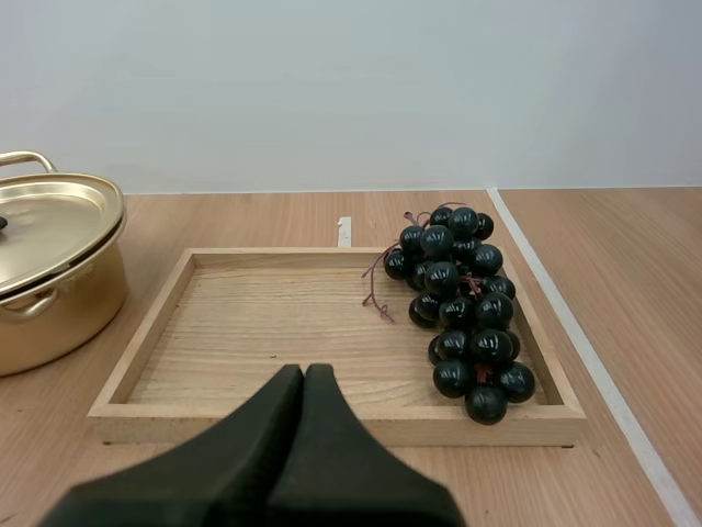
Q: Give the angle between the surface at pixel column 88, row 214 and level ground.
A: roughly 9°
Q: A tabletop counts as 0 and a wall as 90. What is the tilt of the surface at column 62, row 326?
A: roughly 76°
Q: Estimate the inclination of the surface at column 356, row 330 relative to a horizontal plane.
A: roughly 0°
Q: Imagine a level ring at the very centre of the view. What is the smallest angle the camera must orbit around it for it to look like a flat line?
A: roughly 36°
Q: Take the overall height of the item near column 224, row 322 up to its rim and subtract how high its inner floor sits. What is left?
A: roughly 0.016 m
